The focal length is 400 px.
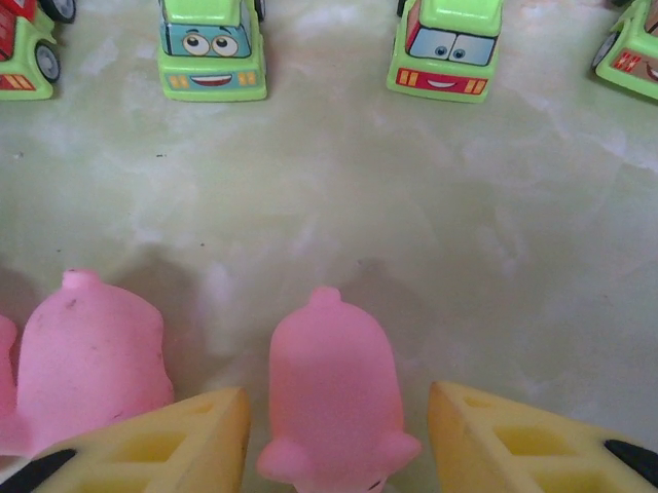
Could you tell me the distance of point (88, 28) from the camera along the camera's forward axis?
129mm

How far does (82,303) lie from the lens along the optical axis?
0.285 ft

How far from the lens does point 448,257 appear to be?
11.3cm

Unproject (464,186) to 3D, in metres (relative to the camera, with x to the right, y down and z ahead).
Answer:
(0.039, -0.018, 0.117)

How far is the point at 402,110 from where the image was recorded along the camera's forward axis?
122mm

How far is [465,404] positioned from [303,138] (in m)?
0.084

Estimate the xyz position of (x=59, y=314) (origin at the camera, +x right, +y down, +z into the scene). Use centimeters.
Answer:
(-5.9, 1.5, 8.6)

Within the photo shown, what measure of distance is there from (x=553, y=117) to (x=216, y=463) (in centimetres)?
12.8

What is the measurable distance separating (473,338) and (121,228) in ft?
0.342

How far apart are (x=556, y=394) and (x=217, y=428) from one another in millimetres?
88

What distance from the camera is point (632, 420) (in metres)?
0.104

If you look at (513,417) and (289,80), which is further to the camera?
(289,80)

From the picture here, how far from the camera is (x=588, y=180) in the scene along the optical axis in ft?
0.386

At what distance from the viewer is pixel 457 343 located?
108 mm

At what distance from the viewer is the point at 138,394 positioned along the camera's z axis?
0.286 feet

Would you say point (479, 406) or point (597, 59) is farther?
point (597, 59)

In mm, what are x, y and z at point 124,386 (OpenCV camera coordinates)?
(-44, 30, 85)

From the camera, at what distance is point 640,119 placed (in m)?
0.121

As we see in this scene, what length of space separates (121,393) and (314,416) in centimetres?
4.3

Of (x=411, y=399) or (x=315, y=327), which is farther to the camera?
(x=411, y=399)
